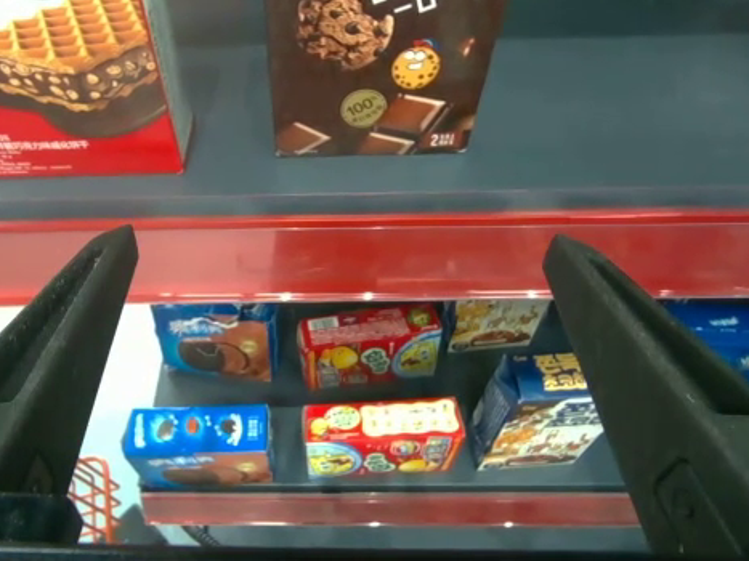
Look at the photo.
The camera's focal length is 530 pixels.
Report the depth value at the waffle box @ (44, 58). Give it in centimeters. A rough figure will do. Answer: about 20 centimeters
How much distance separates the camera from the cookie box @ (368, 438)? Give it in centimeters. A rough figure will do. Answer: about 49 centimeters
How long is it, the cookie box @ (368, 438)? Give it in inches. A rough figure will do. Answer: about 6 inches
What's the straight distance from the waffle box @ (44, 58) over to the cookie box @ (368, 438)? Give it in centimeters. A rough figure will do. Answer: about 41 centimeters
